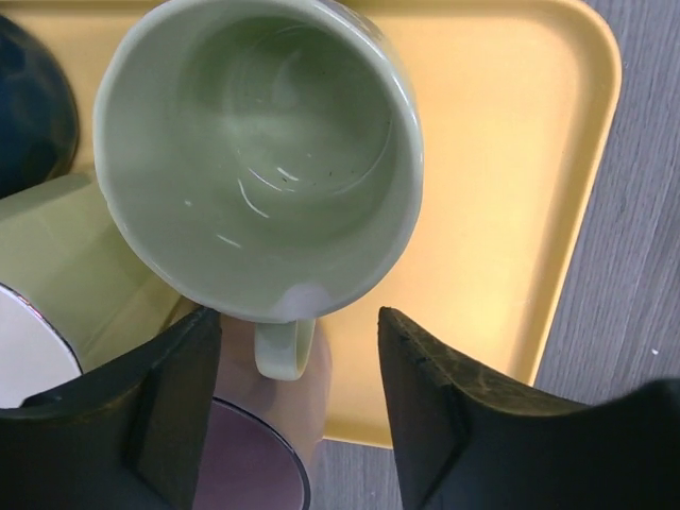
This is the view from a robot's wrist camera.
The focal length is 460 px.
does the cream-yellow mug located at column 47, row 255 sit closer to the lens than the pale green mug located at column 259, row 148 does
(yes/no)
yes
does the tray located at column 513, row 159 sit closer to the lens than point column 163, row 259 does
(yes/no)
no
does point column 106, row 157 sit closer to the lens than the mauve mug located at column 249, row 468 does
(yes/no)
yes
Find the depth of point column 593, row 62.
That's 16.9 centimetres.
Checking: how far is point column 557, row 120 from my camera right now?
Roughly 18.3 centimetres from the viewpoint.
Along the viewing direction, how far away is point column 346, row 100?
I'd say 18.2 centimetres.
